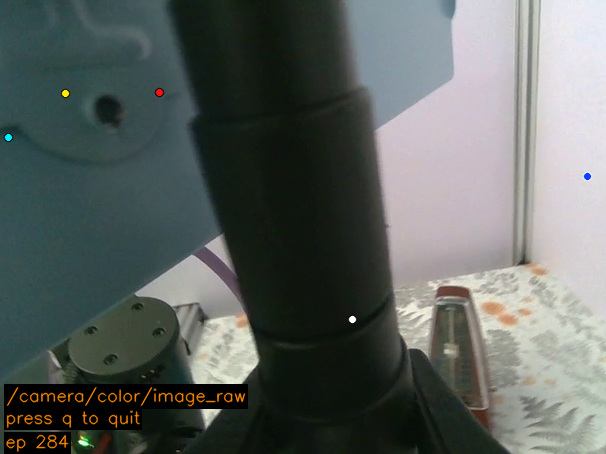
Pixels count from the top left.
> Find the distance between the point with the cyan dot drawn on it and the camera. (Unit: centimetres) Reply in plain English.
The point with the cyan dot drawn on it sits about 6.7 centimetres away.
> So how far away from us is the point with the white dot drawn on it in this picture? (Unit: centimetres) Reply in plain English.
The point with the white dot drawn on it sits about 6.4 centimetres away.
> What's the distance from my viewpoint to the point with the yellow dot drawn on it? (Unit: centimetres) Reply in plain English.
Around 7.1 centimetres.
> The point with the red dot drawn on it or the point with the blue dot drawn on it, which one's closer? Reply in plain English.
The point with the red dot drawn on it is closer to the camera.
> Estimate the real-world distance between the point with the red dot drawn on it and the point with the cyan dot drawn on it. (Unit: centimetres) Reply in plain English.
It comes to 2.6 centimetres.
